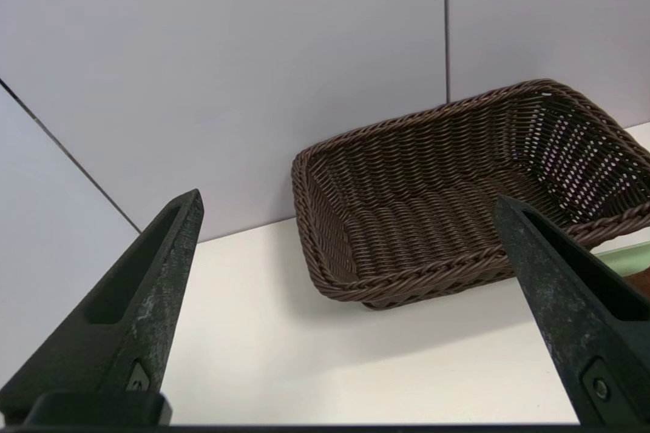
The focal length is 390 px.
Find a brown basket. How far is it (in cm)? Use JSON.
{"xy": [399, 183], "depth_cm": 46.3}
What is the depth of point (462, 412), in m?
0.32
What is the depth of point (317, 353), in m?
0.39
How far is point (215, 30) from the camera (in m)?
0.34
